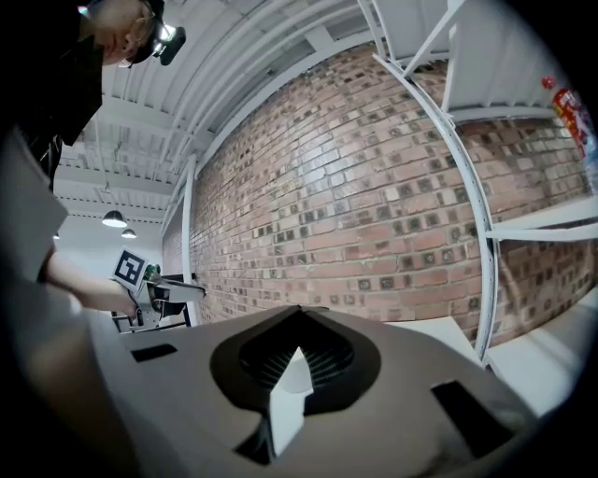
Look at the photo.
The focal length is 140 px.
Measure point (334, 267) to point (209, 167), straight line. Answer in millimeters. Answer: About 1778 mm.
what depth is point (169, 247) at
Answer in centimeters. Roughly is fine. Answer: Somewhere near 275 cm.
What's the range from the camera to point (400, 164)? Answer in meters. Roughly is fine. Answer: 0.41 m, roughly.
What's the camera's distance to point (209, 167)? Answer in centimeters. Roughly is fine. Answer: That's 143 cm.
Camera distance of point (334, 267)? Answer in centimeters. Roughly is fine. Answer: Looks like 54 cm.
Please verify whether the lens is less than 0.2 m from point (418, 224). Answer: no
